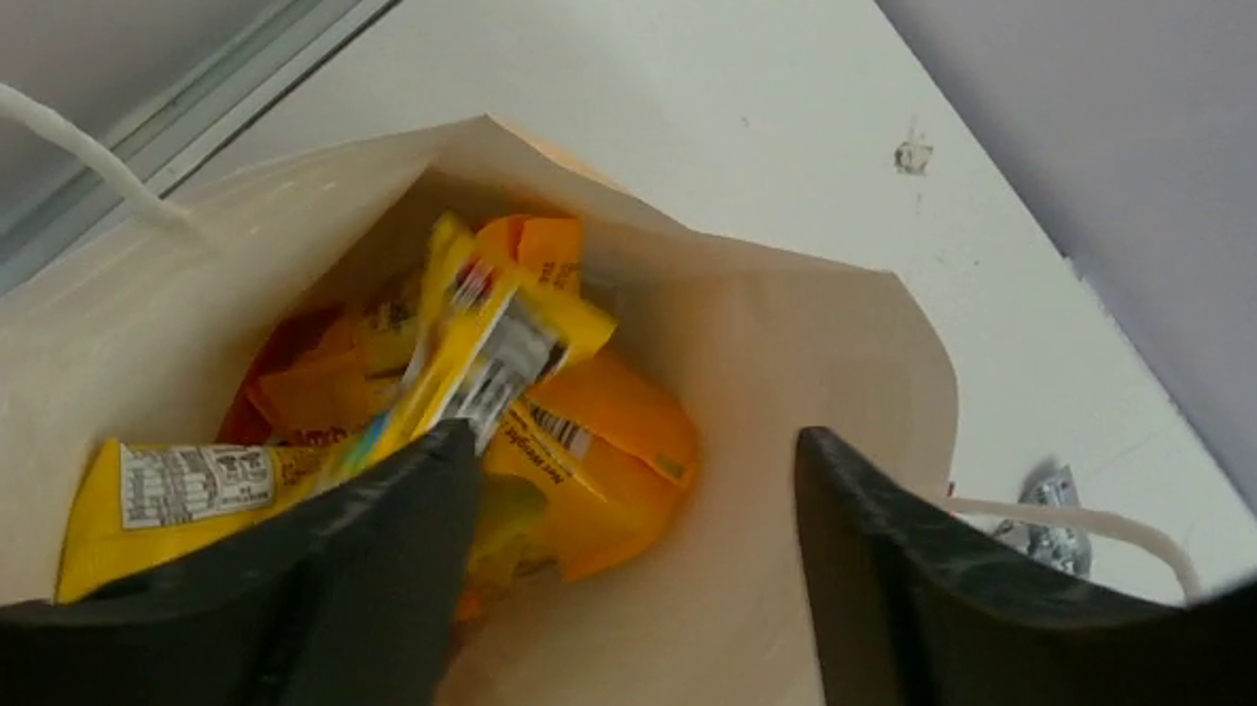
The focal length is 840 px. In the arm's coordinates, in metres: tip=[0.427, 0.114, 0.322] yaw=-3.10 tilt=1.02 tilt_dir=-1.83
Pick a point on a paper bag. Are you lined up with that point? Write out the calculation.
Paper bag: at (119, 346)
Going straight down, the gripper lands at: (402, 417)
Offset right in the image ~ -0.091 m
Offset up in the image ~ 0.019 m
Image right, in the arm's axes = (cos(yaw), sin(yaw)) = (cos(-3.10), sin(-3.10)) = (-0.999, -0.042)
Image up, in the arm's axes = (-sin(yaw), cos(yaw)) = (0.042, -0.999)
Move = offset right * image right + offset up * image up = -0.091 * (-0.999, -0.042) + 0.019 * (0.042, -0.999) = (0.092, -0.015) m
New position = tip + move = (0.427, 0.114) + (0.092, -0.015) = (0.519, 0.099) m
Length of the move = sqrt(0.092**2 + (-0.015)**2) = 0.093 m
Lined up (within 0.02 m)? 0.093 >= 0.02, so no
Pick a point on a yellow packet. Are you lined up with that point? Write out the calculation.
Yellow packet: at (153, 501)
Going straight down, the gripper lands at: (402, 417)
Offset right in the image ~ -0.087 m
Offset up in the image ~ -0.017 m
Image right, in the arm's axes = (cos(yaw), sin(yaw)) = (cos(-3.10), sin(-3.10)) = (-0.999, -0.042)
Image up, in the arm's axes = (-sin(yaw), cos(yaw)) = (0.042, -0.999)
Move = offset right * image right + offset up * image up = -0.087 * (-0.999, -0.042) + (-0.017) * (0.042, -0.999) = (0.086, 0.021) m
New position = tip + move = (0.427, 0.114) + (0.086, 0.021) = (0.513, 0.135) m
Length of the move = sqrt(0.086**2 + 0.021**2) = 0.089 m
Lined up (within 0.02 m)? 0.089 >= 0.02, so no
